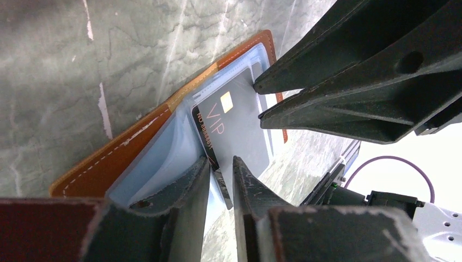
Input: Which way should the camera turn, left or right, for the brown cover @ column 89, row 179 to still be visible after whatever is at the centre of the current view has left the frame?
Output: left
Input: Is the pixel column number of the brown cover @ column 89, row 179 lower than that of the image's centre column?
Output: yes
